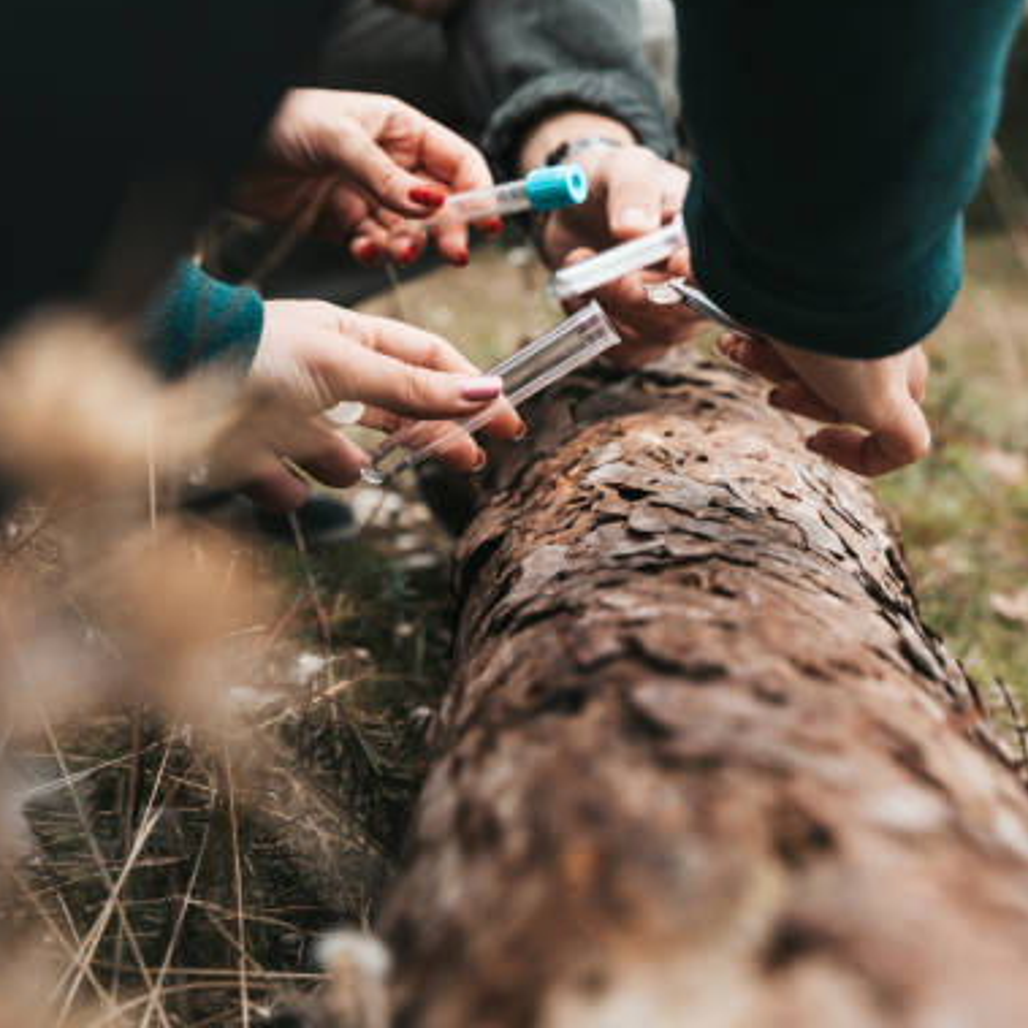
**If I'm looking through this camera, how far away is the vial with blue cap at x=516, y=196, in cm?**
57.0 centimeters

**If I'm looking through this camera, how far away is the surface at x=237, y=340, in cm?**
48.2 centimeters

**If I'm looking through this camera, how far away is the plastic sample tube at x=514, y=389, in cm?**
54.7 centimeters

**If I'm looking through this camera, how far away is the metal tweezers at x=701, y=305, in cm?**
50.5 centimeters

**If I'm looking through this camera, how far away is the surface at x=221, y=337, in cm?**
48.0 centimeters

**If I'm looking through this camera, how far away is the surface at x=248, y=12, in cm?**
39.9 centimeters

